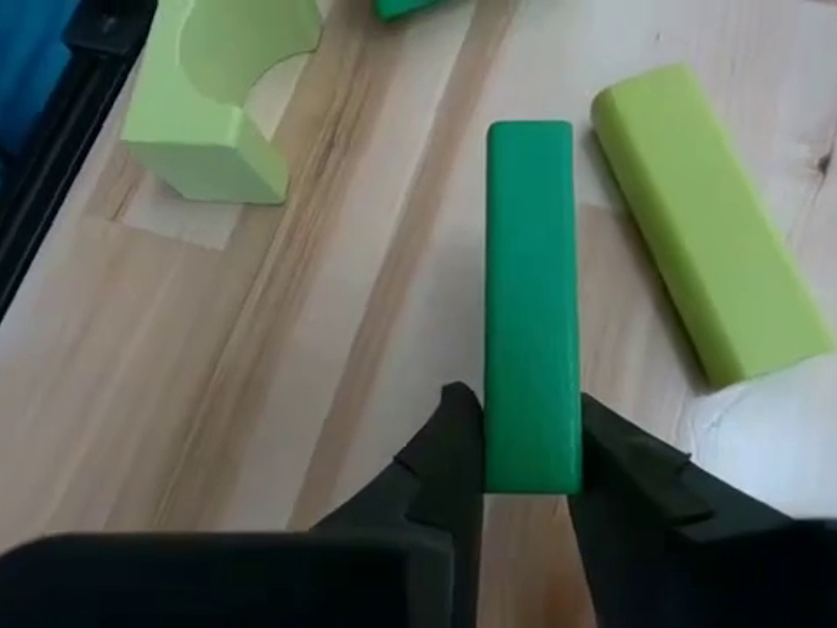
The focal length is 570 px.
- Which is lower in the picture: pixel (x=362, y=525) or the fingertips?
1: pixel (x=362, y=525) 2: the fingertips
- 1
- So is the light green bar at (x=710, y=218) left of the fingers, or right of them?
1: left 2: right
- 2
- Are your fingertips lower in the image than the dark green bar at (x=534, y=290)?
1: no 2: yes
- 2
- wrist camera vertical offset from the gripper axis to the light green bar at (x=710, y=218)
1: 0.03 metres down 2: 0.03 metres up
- 2
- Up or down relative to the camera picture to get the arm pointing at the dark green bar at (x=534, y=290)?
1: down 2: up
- 2
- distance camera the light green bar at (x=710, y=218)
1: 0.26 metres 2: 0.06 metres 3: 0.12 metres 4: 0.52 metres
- 3
